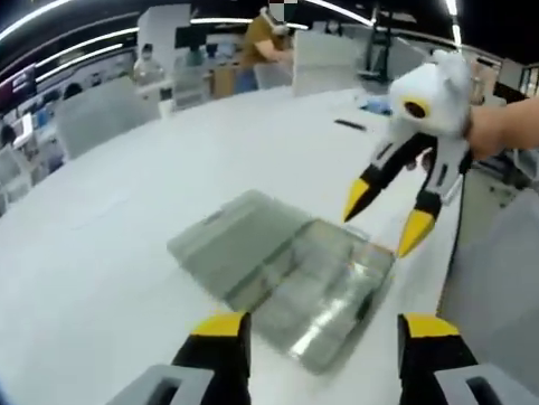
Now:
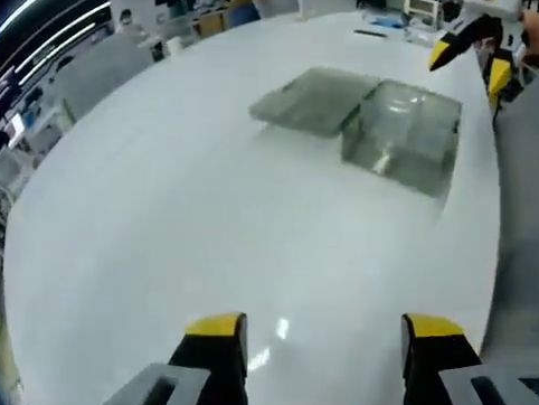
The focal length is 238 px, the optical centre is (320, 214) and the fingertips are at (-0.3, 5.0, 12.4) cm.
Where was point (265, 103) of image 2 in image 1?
[180, 239]
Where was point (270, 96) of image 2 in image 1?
[189, 230]
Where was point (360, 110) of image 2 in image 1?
[269, 263]
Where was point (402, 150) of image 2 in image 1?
[305, 315]
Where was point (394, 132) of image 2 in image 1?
[305, 292]
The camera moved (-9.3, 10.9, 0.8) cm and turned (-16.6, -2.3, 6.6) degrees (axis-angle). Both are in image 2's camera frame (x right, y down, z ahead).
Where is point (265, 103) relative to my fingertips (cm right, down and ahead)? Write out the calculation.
Match in image 1: (180, 239)
Lens distortion: too large to triangulate
Depth ~ 27.2 cm
Right of the camera ~ -6.9 cm
Down from the camera ~ -14.1 cm
From the fingertips = (right, down, depth) - fingertips = (-6.9, -14.1, 27.2) - (-0.3, 5.0, 12.4) = (-6.6, -19.1, 14.8) cm
Between the fingers? no
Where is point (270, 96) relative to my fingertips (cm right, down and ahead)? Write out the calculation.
Match in image 1: (189, 230)
Lens distortion: too large to triangulate
Depth ~ 27.7 cm
Right of the camera ~ -6.5 cm
Down from the camera ~ -15.3 cm
From the fingertips = (right, down, depth) - fingertips = (-6.5, -15.3, 27.7) - (-0.3, 5.0, 12.4) = (-6.2, -20.3, 15.3) cm
Between the fingers? no
